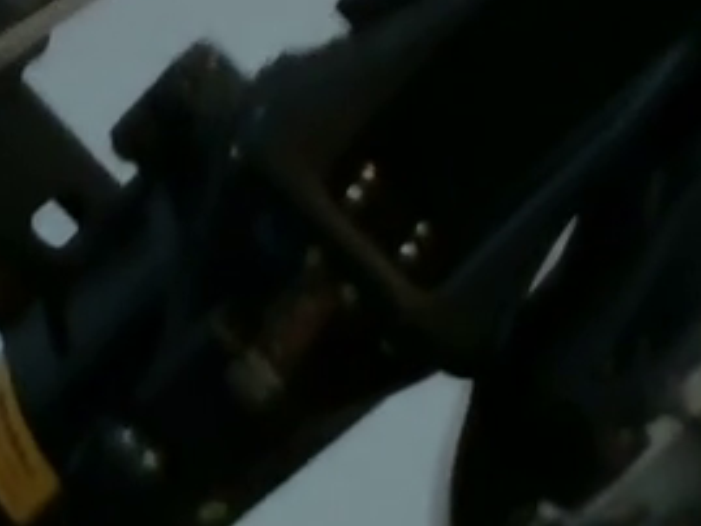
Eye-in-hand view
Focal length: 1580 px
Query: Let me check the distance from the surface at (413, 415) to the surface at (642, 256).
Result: The real-world distance between the surface at (413, 415) and the surface at (642, 256) is approximately 24.9 inches.
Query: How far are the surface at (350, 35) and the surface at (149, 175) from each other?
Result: The surface at (149, 175) lies at a distance from the surface at (350, 35) of about 1.6 inches.
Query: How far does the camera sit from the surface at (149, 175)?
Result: The camera's distance to the surface at (149, 175) comes out to 10.3 inches.
